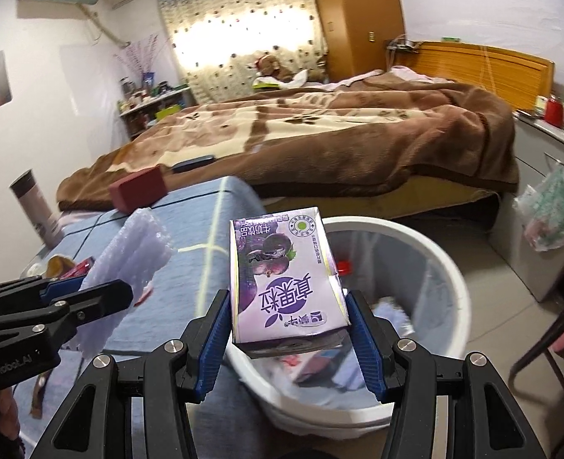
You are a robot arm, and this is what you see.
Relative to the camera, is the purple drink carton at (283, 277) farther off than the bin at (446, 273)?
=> No
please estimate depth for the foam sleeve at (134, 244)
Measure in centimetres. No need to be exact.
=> 13 centimetres
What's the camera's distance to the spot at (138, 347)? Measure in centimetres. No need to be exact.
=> 22 centimetres
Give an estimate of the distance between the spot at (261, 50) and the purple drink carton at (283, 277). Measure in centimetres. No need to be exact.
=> 276 centimetres
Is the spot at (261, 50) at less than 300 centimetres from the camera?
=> Yes
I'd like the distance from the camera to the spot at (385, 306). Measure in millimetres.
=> 276 millimetres
